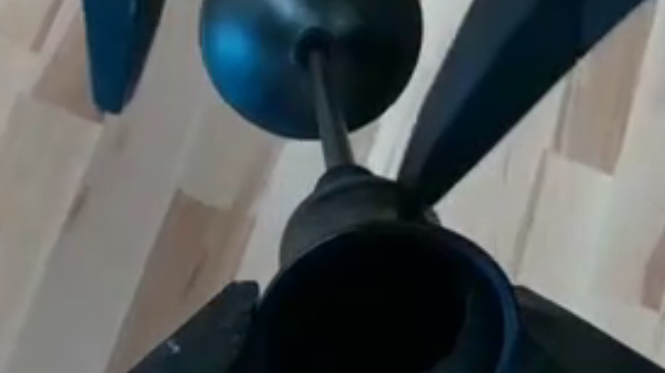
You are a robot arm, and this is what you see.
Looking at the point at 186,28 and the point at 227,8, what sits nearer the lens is the point at 227,8.
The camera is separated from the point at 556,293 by 42.5 centimetres.
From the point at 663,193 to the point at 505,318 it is 39.1 centimetres.
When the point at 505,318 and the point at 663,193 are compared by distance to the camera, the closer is the point at 505,318.
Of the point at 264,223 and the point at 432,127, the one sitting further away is the point at 264,223.
